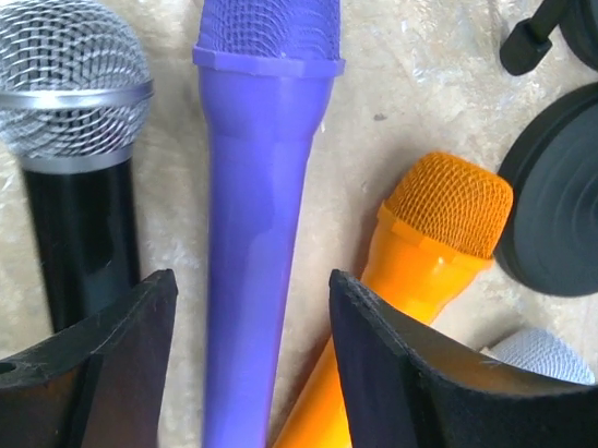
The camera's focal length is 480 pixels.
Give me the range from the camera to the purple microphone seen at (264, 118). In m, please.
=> 0.142 m
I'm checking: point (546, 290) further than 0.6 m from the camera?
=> no
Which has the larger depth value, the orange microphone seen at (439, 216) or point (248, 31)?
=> the orange microphone seen at (439, 216)
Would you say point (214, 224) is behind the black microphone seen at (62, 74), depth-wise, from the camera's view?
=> yes
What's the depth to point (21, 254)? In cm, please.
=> 17.9 cm
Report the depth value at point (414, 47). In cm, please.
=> 19.7 cm
